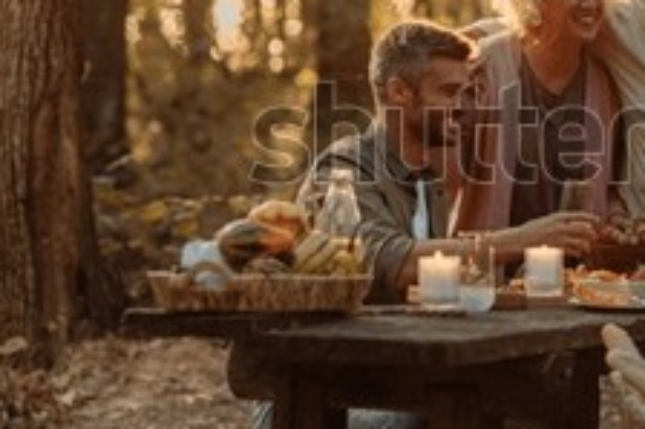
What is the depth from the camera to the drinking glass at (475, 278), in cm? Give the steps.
Opposite edges: (477, 233), (477, 313)
Actual size parallel to the image plane ≈ 19.2 cm
Size in the image = 313 - 233 = 80 px
Focal length ≈ 3590 px
Distance from the camera = focal length · actual size / size in the image = 3590 · 19.2 / 80 = 861.6 cm
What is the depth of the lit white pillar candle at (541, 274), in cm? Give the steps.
Opposite edges: (543, 245), (543, 297)
Actual size parallel to the image plane ≈ 13.0 cm
Size in the image = 297 - 245 = 52 px
Distance from the camera = focal length · actual size / size in the image = 3590 · 13.0 / 52 = 897.5 cm
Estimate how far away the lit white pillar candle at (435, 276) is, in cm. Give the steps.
Opposite edges: (437, 251), (437, 308)
Actual size parallel to the image plane ≈ 13.3 cm
Size in the image = 308 - 251 = 57 px
Distance from the camera = focal length · actual size / size in the image = 3590 · 13.3 / 57 = 837.7 cm
